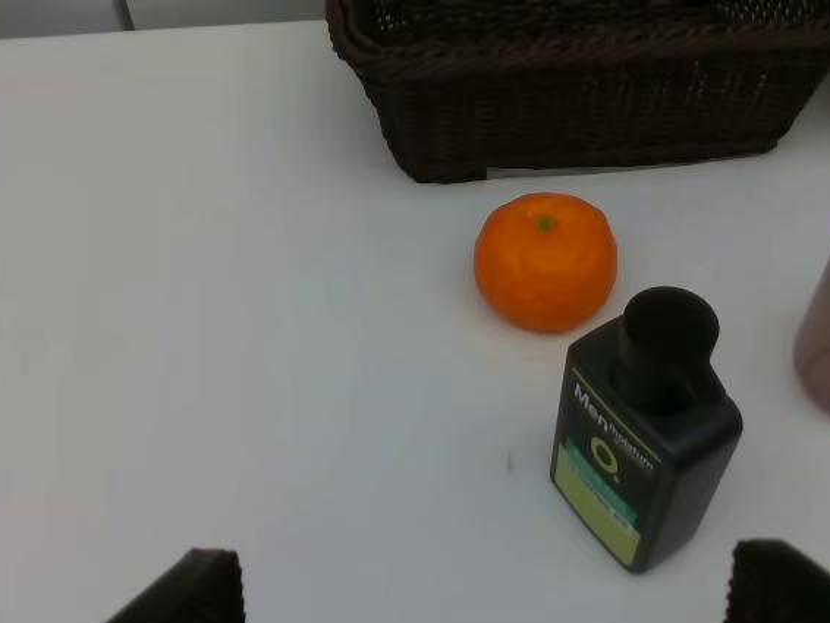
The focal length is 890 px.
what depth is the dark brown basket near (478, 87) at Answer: Around 47.2 cm.
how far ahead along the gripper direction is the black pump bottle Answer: 17.9 cm.
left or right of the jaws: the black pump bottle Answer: right
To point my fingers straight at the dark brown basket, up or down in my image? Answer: That's a move up.
